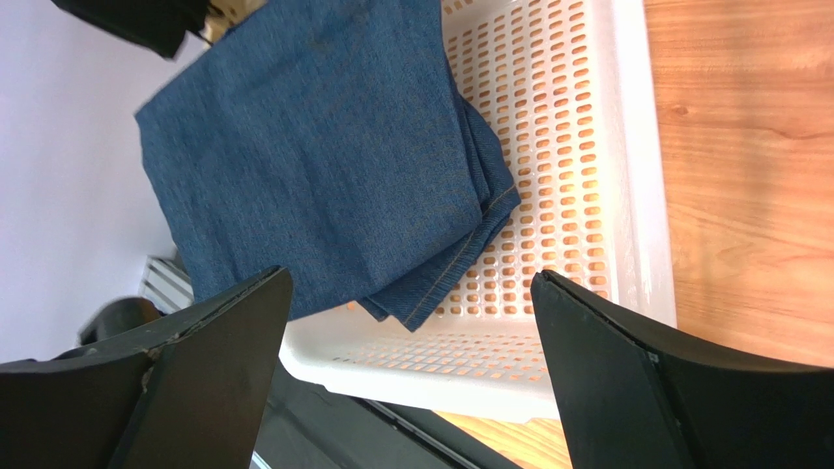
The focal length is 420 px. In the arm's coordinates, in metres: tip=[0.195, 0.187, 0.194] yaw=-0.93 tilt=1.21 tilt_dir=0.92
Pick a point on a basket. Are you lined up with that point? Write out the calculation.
Basket: pixel (587, 146)
Going straight down, the gripper lands at: (569, 306)
Gap right in the image ≈ 0.026 m
Gap up in the image ≈ 0.109 m
Image right, in the arm's axes = (cos(yaw), sin(yaw)) = (cos(-0.93), sin(-0.93)) = (0.598, -0.802)
Image up, in the arm's axes = (-sin(yaw), cos(yaw)) = (0.802, 0.598)
Move = gap right * image right + gap up * image up = 0.026 * (0.598, -0.802) + 0.109 * (0.802, 0.598) = (0.103, 0.044) m
New position = tip + move = (0.195, 0.187) + (0.103, 0.044) = (0.298, 0.231) m
Length of the move = sqrt(0.103^2 + 0.044^2) = 0.112 m
Lined up (within 0.02 m)? 0.112 >= 0.02, so no
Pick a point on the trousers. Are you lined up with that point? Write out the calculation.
Trousers: pixel (313, 146)
Going straight down, the gripper lands at: (569, 306)
Gap right in the image ≈ -0.138 m
Gap up in the image ≈ 0.116 m
Image right, in the arm's axes = (cos(yaw), sin(yaw)) = (cos(-0.93), sin(-0.93)) = (0.598, -0.802)
Image up, in the arm's axes = (-sin(yaw), cos(yaw)) = (0.802, 0.598)
Move = gap right * image right + gap up * image up = -0.138 * (0.598, -0.802) + 0.116 * (0.802, 0.598) = (0.011, 0.180) m
New position = tip + move = (0.195, 0.187) + (0.011, 0.180) = (0.206, 0.367) m
Length of the move = sqrt(0.011^2 + 0.180^2) = 0.180 m
Lined up (within 0.02 m)? 0.180 >= 0.02, so no
